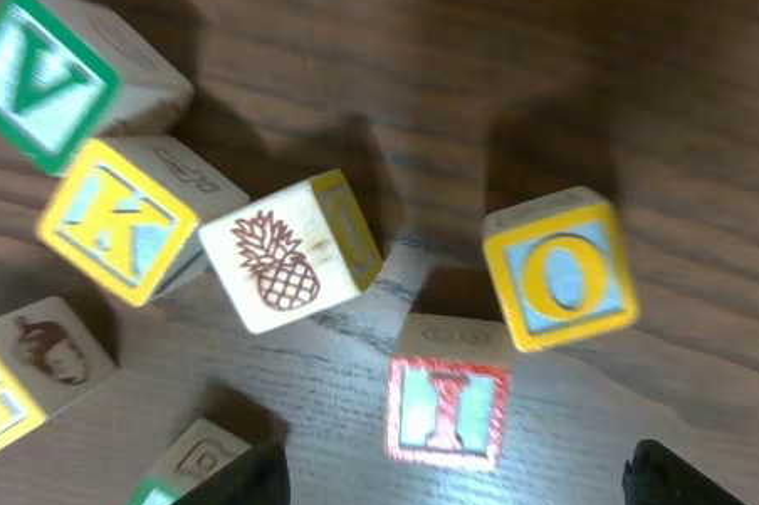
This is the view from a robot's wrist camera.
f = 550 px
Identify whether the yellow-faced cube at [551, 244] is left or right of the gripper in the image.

Right

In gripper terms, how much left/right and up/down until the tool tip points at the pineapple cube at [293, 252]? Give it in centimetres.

3.6 cm to the left, then 2.2 cm up

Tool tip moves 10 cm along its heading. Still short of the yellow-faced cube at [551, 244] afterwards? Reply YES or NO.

NO

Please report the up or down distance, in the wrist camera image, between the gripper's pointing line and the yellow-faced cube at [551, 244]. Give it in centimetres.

2.5 cm up

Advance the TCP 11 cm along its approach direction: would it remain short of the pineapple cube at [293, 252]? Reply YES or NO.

NO

